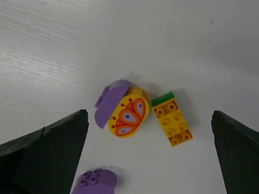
the orange butterfly at (129, 117) sideways distance from gripper ... Left: 0.030 m.
Euclidean distance to the purple oval brick at (93, 188) from fingertips ... 0.214 m.
gripper advance to level with the orange butterfly at (129, 117) ... 0.064 m.
